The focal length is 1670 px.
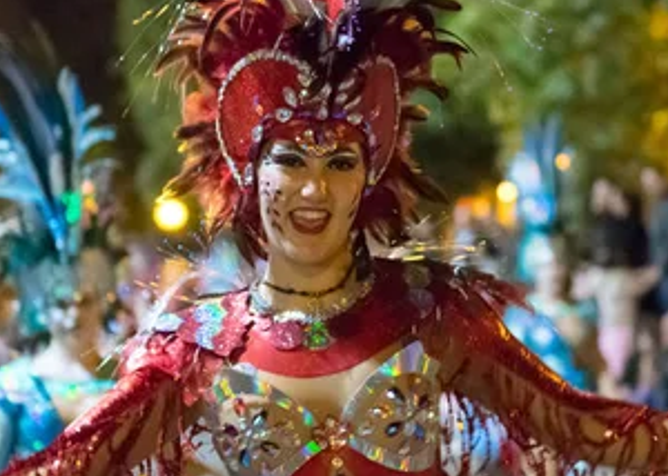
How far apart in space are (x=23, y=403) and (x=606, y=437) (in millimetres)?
2726

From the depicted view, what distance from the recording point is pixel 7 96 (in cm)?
648

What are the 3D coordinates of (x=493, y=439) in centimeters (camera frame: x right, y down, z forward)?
(38, 48, 397)

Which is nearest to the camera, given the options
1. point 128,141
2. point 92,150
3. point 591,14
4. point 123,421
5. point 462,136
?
point 123,421

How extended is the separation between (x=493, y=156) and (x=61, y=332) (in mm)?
26126

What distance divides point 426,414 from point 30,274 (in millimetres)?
2983

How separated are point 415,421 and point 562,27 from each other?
44.5 ft

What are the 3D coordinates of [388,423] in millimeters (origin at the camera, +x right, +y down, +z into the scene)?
(119, 404, 3628)

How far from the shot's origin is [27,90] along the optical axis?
6.44 m

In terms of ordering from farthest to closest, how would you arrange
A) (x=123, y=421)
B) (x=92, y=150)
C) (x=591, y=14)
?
(x=591, y=14), (x=92, y=150), (x=123, y=421)

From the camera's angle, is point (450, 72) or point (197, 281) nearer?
point (197, 281)

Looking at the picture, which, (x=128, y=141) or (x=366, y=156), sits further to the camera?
(x=128, y=141)

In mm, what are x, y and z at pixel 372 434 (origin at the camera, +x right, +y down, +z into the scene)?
(84, 426, 3616)

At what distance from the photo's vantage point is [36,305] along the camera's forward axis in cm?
623

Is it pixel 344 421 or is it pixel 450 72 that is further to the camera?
pixel 450 72

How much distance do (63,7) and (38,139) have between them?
2976 centimetres

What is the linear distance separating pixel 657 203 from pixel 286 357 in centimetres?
1121

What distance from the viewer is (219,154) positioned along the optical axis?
4.00 m

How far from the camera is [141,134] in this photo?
41.0 meters

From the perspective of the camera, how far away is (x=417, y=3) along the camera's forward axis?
154 inches

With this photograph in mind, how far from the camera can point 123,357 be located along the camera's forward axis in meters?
3.82

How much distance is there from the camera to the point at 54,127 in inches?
254

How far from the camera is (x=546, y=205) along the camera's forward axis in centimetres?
979
